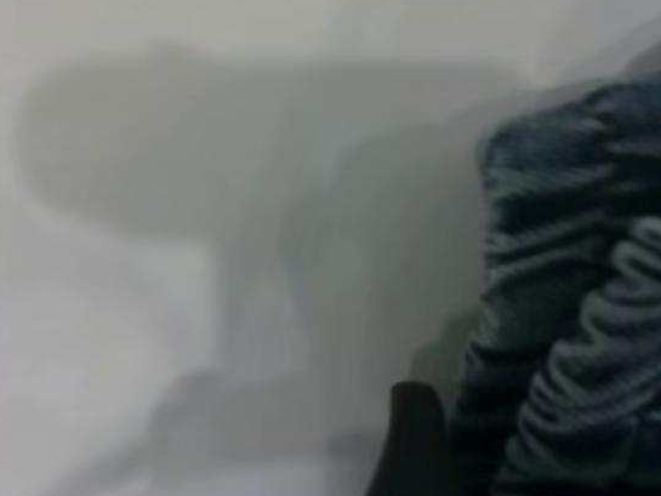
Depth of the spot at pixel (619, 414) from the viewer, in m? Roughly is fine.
0.11 metres.
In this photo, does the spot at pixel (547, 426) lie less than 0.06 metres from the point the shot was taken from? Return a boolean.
False
